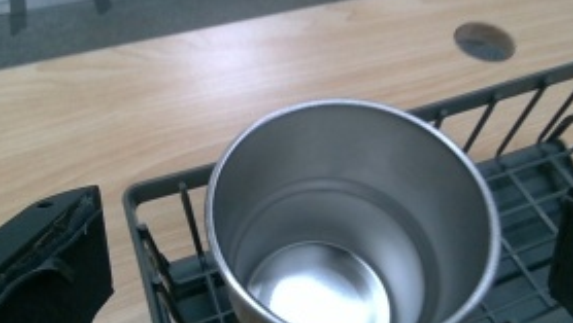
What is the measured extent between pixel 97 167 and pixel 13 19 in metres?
1.36

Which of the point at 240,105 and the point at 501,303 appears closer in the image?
the point at 501,303

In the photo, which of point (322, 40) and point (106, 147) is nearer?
point (106, 147)

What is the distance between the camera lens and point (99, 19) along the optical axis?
4.516 feet

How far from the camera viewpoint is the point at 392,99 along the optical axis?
1.105 ft

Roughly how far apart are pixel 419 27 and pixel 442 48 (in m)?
0.03

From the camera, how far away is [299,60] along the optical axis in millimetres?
359

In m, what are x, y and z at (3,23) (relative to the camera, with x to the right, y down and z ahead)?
(-0.845, -0.410, 1.350)

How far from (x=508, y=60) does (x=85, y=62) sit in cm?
33.7

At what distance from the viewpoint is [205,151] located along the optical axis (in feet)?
0.98

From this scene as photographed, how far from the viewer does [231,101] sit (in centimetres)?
32.8

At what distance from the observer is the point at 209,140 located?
305 millimetres

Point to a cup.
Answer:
(351,245)

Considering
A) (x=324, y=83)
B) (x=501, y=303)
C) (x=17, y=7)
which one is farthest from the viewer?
(x=17, y=7)

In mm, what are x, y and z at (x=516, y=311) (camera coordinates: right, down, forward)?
(116, 76, 221)

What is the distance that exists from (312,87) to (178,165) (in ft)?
0.39

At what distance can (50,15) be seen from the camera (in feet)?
4.53

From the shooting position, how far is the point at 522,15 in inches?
16.10
